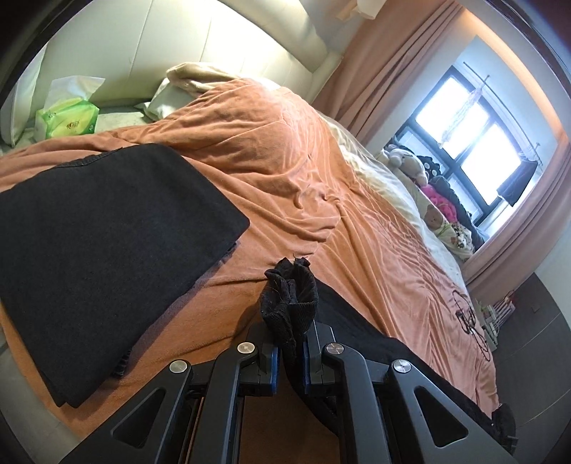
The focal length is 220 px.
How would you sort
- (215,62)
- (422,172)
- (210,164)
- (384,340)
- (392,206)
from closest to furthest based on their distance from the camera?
(384,340)
(210,164)
(215,62)
(392,206)
(422,172)

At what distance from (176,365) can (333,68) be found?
1574 mm

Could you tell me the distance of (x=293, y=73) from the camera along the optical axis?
0.904 m

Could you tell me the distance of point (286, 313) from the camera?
0.089m

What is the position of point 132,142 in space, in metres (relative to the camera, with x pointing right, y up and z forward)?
(-0.270, 0.181, 0.283)

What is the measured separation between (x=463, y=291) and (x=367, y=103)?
49.90 inches

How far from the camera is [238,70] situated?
0.585 m

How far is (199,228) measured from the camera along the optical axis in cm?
22.7

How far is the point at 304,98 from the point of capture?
1.203 metres

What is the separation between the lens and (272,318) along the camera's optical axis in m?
0.085

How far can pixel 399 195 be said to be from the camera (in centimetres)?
97.3

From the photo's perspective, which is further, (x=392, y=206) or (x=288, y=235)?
(x=392, y=206)

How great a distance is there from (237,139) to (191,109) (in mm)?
127

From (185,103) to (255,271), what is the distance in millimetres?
409

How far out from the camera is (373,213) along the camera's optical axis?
728mm

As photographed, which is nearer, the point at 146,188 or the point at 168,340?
the point at 168,340

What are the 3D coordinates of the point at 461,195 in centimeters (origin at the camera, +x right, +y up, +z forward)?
(197.0, 56.4, 184.7)
